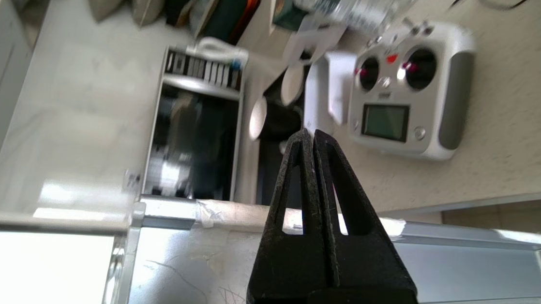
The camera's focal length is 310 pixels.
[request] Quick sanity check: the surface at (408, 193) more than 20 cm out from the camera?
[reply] yes
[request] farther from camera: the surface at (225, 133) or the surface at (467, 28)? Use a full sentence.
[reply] Comparing how far the surface at (225, 133) and the surface at (467, 28) are from the camera, the farther is the surface at (225, 133).
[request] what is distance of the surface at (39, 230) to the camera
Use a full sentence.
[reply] The surface at (39, 230) has a depth from the camera of 60.7 cm.
